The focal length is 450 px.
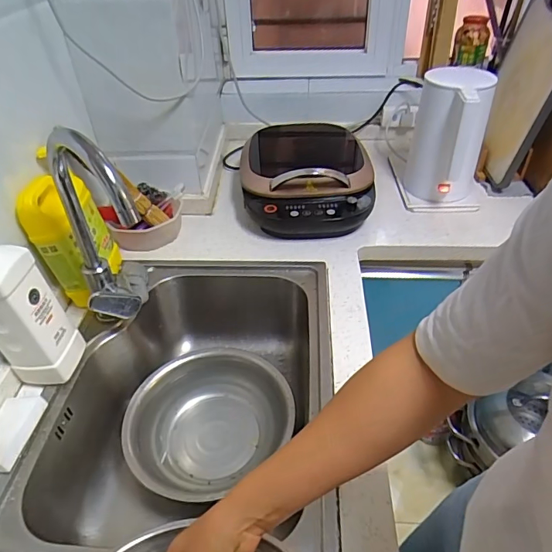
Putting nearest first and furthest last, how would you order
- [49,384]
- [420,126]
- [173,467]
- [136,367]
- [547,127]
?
[49,384] → [173,467] → [136,367] → [547,127] → [420,126]

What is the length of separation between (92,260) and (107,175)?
0.232m

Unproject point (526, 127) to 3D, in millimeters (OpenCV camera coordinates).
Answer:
(525, -311, 936)

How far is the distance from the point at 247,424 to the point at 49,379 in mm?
333

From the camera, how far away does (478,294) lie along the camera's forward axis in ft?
1.032

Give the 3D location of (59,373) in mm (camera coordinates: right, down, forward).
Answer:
(-314, 141, 649)

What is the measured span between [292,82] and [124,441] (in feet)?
3.331

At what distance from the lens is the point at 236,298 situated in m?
0.899

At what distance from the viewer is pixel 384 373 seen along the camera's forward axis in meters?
0.382

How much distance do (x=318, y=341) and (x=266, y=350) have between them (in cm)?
22.2

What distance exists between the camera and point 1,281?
545 millimetres

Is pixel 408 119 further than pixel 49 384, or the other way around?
pixel 408 119

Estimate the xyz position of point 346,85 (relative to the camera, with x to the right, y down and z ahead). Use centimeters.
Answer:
(19.7, -53.0, 124.1)

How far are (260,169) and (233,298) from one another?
731 mm

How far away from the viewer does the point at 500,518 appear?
372mm

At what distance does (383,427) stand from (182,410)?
20.19 inches

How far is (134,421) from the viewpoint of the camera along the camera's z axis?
732 millimetres

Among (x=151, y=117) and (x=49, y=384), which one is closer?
(x=49, y=384)

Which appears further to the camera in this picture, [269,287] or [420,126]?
[420,126]

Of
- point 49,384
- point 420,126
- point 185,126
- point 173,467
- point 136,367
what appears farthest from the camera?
point 185,126

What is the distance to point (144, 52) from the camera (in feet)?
3.017

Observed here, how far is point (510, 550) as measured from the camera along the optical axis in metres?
0.348

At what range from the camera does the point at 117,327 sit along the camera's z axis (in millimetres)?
766
